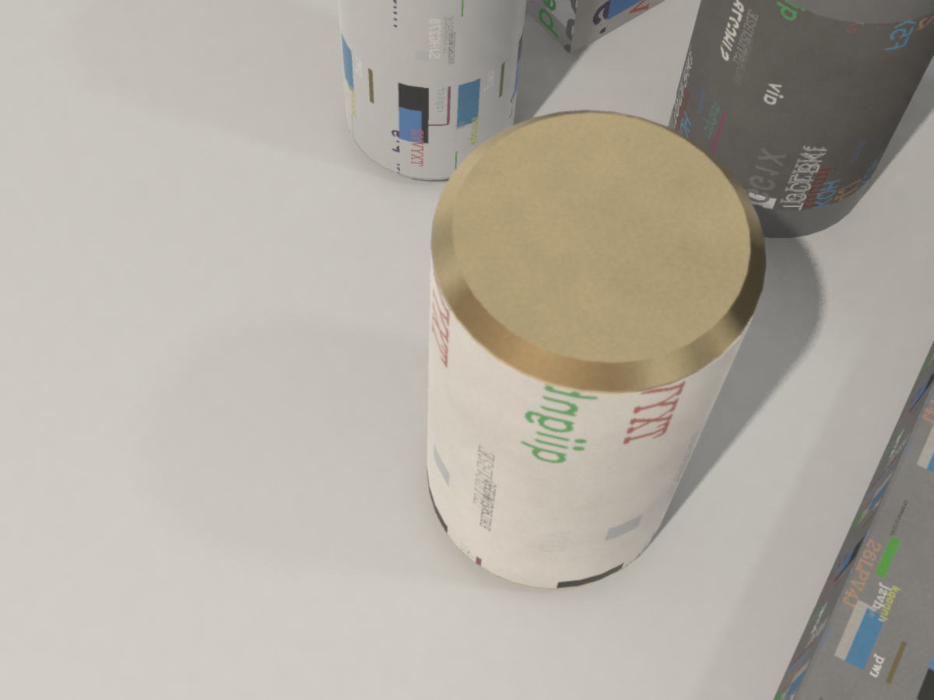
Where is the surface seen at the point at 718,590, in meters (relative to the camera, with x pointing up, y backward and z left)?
(-0.064, -0.349, -0.067)

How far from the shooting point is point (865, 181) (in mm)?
394

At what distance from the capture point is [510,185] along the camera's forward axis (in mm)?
260

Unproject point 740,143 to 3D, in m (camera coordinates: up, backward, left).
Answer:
(0.058, -0.372, -0.077)

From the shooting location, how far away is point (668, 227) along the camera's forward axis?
0.842ft

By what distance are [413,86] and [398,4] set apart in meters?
0.031

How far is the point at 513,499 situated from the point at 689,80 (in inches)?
5.92

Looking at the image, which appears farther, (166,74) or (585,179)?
(166,74)

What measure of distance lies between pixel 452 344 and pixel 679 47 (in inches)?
8.55

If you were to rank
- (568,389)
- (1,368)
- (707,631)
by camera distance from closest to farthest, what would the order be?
(568,389), (707,631), (1,368)

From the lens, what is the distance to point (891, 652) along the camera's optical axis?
30.2 cm

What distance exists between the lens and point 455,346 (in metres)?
0.259

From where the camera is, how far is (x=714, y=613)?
346mm

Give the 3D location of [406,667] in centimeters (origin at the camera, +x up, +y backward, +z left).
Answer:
(-8.1, -33.6, 1.5)

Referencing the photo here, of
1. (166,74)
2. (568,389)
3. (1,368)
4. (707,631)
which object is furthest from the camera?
(166,74)

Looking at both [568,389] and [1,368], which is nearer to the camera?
[568,389]

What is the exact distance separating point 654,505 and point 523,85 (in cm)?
17.1

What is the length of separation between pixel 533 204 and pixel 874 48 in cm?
12.2

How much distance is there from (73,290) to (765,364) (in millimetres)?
203

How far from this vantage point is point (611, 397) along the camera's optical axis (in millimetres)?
245

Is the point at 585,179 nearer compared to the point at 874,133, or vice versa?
the point at 585,179

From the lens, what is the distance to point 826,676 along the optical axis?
0.299 metres

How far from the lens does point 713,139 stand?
0.380m
